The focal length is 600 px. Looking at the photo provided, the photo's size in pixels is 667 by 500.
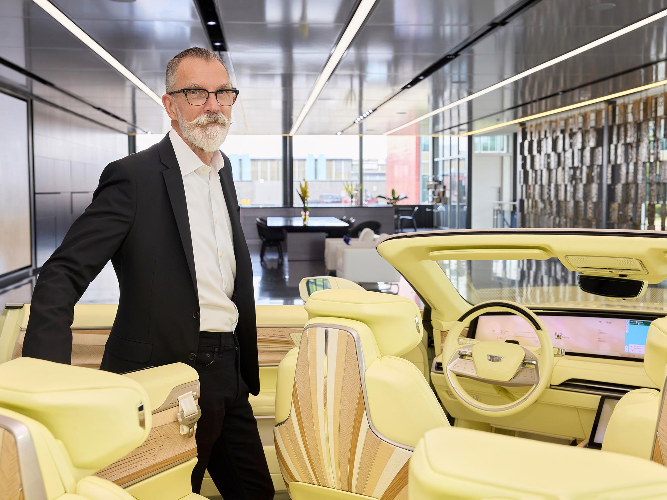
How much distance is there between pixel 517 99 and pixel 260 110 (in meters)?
5.48

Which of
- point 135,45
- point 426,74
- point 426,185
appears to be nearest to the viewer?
point 135,45

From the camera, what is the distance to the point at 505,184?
19.6 metres

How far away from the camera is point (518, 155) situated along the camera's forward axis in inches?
684

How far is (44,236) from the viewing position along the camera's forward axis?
1192 cm

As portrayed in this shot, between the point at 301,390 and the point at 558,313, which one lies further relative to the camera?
the point at 558,313

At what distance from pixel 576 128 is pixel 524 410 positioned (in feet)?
41.8

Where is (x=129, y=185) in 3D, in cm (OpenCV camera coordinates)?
(-53, -17, 159)

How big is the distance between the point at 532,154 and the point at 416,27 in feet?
35.1

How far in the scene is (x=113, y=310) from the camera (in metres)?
2.58

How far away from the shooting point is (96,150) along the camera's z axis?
1588 cm

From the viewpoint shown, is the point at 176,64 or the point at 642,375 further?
the point at 642,375

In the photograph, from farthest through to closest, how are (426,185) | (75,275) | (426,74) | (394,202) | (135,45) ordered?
(426,185) → (394,202) → (426,74) → (135,45) → (75,275)

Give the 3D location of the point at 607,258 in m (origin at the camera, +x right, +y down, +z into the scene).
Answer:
(0.81, 0.03, 1.75)

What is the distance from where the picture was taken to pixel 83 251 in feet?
4.71

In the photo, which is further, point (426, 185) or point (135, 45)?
point (426, 185)

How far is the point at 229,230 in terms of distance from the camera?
6.11ft

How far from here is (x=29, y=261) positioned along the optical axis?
10970 mm

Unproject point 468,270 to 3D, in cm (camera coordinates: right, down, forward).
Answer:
(222, 33, 985)

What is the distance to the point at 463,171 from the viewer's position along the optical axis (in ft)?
65.7

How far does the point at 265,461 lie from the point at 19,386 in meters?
1.21

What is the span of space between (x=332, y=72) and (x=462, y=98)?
3.68 m

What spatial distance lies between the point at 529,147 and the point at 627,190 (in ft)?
16.1
